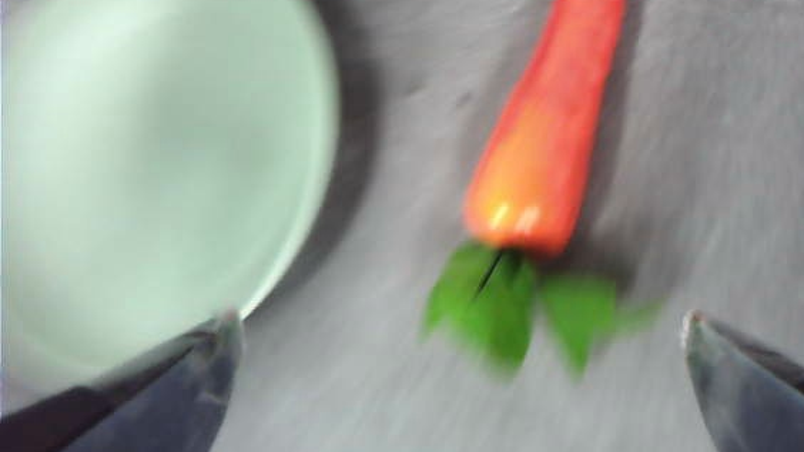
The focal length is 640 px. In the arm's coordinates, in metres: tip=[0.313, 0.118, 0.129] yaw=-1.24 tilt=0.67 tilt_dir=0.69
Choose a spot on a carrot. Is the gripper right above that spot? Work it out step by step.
Carrot: at (528, 188)
Going straight down, the gripper lands at: (546, 347)
Error right in the picture ≈ 0.000 m
Error up in the picture ≈ 0.052 m
Picture right, in the arm's axes = (cos(yaw), sin(yaw)) = (cos(-1.24), sin(-1.24)) = (0.325, -0.946)
Picture up, in the arm's axes = (-sin(yaw), cos(yaw)) = (0.946, 0.325)
Move = error right * picture right + error up * picture up = 0.000 * (0.325, -0.946) + 0.052 * (0.946, 0.325) = (0.049, 0.017) m
New position = tip + move = (0.313, 0.118) + (0.049, 0.017) = (0.362, 0.135) m
Distance to move = sqrt(0.049^2 + 0.017^2) = 0.052 m
Lined up (within 0.02 m)? 0.052 >= 0.02, so no
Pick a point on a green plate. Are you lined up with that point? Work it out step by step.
Green plate: at (173, 93)
Going straight down, the gripper lands at: (546, 347)
Error right in the picture ≈ -0.176 m
Error up in the picture ≈ 0.118 m
Picture right, in the arm's axes = (cos(yaw), sin(yaw)) = (cos(-1.24), sin(-1.24)) = (0.325, -0.946)
Picture up, in the arm's axes = (-sin(yaw), cos(yaw)) = (0.946, 0.325)
Move = error right * picture right + error up * picture up = -0.176 * (0.325, -0.946) + 0.118 * (0.946, 0.325) = (0.054, 0.205) m
New position = tip + move = (0.313, 0.118) + (0.054, 0.205) = (0.367, 0.323) m
Distance to move = sqrt(0.054^2 + 0.205^2) = 0.212 m
Lined up (within 0.02 m)? 0.212 >= 0.02, so no
